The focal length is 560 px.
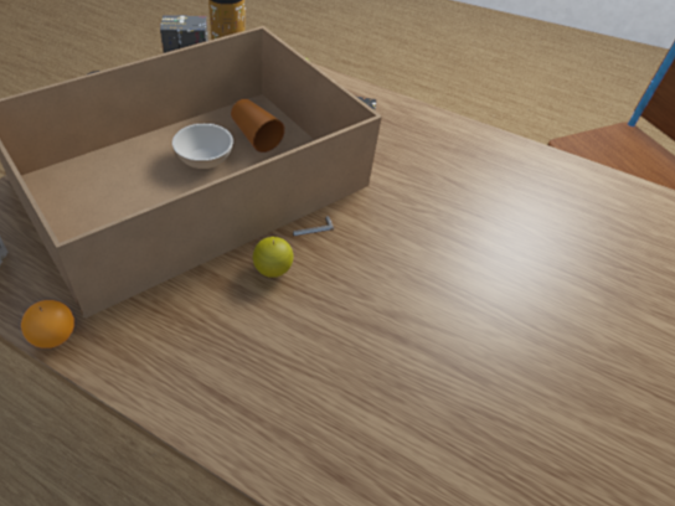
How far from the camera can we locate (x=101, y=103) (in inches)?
42.72

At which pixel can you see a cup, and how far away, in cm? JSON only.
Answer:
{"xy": [253, 120], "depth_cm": 114.9}

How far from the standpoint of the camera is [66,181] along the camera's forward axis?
3.527 feet

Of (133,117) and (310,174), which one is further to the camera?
(133,117)

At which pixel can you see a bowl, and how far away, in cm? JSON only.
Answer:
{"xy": [202, 145], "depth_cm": 117.6}

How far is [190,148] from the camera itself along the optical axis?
3.817ft

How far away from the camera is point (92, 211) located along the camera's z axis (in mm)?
1029

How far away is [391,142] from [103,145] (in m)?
0.626

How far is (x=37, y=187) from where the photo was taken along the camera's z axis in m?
1.056

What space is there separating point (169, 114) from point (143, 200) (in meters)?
0.249

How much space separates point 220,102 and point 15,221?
516 millimetres

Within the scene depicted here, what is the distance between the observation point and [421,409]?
2.745ft

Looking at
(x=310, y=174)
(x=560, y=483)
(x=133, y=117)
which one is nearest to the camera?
(x=560, y=483)

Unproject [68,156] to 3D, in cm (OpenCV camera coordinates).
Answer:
(-55.2, -19.8, 111.5)

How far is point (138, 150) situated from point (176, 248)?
36.2 centimetres

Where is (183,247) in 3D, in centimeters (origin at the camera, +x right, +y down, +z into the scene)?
(-25.7, -1.0, 91.7)

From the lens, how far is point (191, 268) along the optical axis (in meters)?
0.966

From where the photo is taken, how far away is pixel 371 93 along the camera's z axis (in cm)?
139.3
